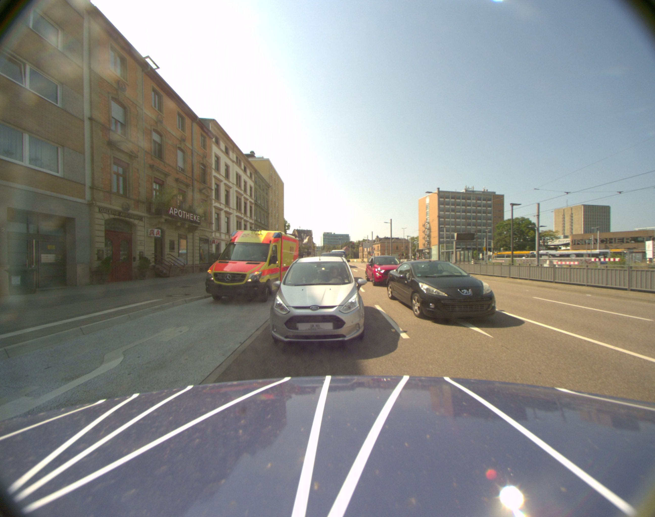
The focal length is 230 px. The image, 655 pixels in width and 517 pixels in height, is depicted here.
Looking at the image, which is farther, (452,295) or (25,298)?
(25,298)

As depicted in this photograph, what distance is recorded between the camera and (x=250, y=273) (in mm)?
7477

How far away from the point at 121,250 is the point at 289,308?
56.8 feet

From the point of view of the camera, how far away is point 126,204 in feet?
48.4

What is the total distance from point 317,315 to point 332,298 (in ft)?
1.84

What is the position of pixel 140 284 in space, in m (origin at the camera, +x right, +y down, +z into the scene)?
(-11.44, 1.45, 13.97)

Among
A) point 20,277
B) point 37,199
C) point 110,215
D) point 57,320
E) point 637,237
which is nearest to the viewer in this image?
point 57,320

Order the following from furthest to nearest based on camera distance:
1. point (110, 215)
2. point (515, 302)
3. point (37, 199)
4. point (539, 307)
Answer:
point (110, 215)
point (37, 199)
point (515, 302)
point (539, 307)

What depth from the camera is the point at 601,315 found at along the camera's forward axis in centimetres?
631

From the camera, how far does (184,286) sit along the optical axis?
13263mm

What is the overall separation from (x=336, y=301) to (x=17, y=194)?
1498 cm

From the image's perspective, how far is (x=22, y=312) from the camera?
6.54 meters

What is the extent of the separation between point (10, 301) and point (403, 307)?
1347 centimetres

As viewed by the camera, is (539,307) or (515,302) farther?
(515,302)

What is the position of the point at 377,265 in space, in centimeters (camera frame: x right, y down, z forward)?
(266, 27, 1257)

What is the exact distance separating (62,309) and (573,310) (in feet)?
50.7

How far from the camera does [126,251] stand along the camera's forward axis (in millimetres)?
15375

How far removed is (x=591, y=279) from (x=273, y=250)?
13456 millimetres

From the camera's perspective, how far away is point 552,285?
11405 mm

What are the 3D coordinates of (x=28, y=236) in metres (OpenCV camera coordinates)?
(-13.73, -1.10, 10.51)

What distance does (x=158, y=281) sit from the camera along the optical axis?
15459mm

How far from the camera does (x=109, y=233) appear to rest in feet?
45.5

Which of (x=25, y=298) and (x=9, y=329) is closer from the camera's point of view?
(x=9, y=329)
